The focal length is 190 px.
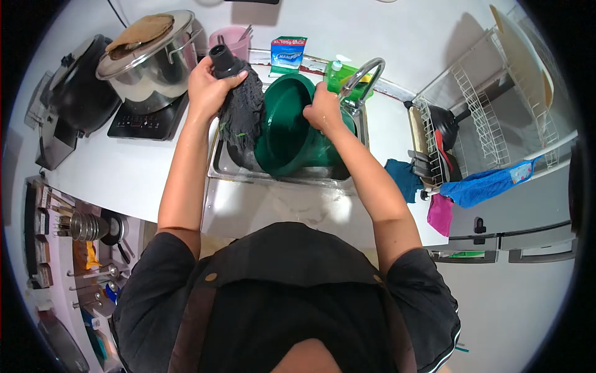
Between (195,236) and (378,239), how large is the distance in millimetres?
326

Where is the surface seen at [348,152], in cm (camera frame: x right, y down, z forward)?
(10.1, -6.5, 33.0)

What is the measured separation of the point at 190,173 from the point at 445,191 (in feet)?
1.930

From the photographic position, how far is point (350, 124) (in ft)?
1.756

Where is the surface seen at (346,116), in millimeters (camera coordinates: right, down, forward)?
(164, -221, 539)

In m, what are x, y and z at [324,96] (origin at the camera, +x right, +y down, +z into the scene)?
(0.064, -0.181, 0.340)

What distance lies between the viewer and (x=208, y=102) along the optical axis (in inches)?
9.09

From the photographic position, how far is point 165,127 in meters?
0.424

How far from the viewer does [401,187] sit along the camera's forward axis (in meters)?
0.531

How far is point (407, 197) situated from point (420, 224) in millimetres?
109

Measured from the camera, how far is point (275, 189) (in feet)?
1.598

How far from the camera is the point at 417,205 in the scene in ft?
1.759

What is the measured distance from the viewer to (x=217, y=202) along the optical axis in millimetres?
456

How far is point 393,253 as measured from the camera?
25.0 centimetres

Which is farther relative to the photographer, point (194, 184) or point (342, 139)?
point (342, 139)

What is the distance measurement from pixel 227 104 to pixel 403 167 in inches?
21.18

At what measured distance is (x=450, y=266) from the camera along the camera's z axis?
2.948 feet

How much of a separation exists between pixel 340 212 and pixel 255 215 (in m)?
0.222

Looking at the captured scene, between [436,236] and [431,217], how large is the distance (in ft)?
0.251
